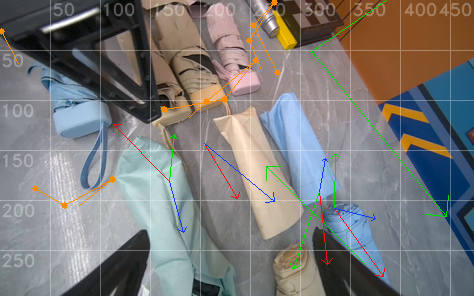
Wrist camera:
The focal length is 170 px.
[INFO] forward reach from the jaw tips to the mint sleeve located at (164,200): 7 cm
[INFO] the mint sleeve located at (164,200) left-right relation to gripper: Left
